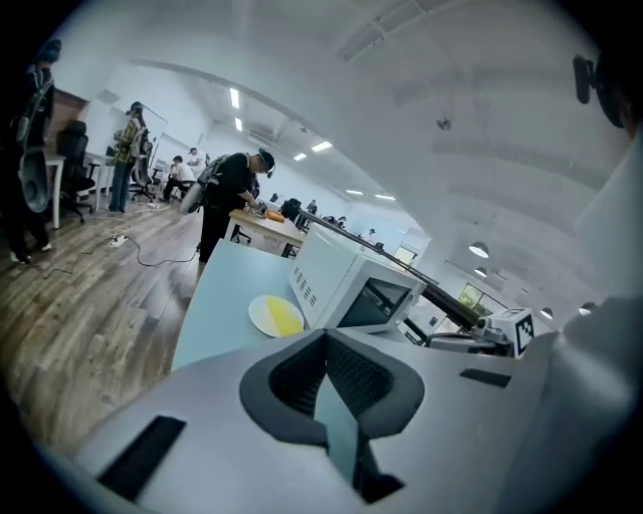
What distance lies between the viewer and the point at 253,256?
648 millimetres

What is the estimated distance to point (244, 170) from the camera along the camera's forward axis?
1.290 meters

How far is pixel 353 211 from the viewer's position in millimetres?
5988

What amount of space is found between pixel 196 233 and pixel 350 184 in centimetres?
524.3

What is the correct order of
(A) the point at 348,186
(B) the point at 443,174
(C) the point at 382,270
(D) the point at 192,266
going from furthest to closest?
(A) the point at 348,186, (B) the point at 443,174, (D) the point at 192,266, (C) the point at 382,270

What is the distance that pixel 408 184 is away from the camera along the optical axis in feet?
9.138

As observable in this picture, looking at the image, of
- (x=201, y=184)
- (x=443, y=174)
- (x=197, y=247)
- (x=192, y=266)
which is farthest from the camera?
(x=443, y=174)

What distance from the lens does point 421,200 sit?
3.123 m

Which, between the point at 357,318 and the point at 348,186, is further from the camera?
the point at 348,186

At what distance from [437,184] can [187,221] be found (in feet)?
17.230

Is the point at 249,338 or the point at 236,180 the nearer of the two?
the point at 249,338

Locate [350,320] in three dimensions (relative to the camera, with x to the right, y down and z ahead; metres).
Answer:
(0.074, 0.176, 0.392)

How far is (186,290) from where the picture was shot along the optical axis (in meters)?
1.127

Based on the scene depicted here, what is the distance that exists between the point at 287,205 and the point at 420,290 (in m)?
3.415

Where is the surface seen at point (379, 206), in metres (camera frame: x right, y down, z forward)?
(2.260, -2.027, 5.741)

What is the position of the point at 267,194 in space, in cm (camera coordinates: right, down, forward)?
(-230.5, -260.8, 587.7)

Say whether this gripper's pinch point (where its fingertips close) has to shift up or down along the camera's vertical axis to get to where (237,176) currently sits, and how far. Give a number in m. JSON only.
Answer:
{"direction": "up", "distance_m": 0.823}

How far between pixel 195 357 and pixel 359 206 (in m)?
6.389

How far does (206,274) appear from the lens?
0.381m

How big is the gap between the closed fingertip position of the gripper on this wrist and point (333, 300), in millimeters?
246

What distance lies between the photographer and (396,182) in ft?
8.775

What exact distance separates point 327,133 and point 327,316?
2378 millimetres

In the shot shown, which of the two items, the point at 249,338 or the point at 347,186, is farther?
the point at 347,186

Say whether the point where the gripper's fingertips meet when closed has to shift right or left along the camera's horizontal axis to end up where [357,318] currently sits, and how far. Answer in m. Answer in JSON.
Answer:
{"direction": "right", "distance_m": 0.088}

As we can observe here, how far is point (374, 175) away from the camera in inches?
96.49

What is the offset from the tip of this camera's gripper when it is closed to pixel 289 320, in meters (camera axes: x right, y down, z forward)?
(-0.092, 0.111, 0.255)

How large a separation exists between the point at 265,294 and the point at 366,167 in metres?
2.656
